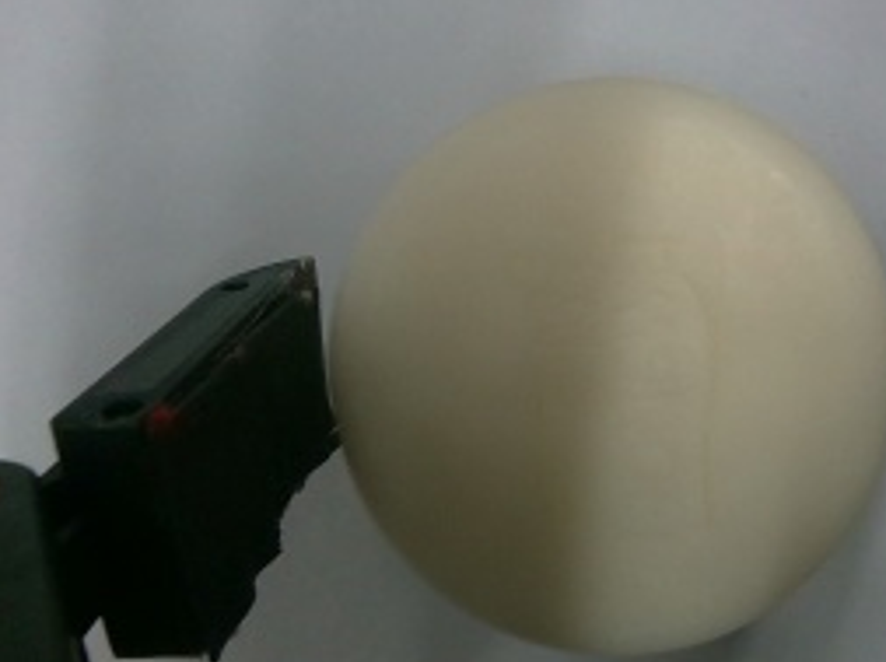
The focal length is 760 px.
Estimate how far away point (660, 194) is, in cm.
8.0
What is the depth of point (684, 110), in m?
0.081
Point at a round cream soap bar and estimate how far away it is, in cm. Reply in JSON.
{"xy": [614, 331], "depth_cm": 8.0}
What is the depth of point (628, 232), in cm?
8.0
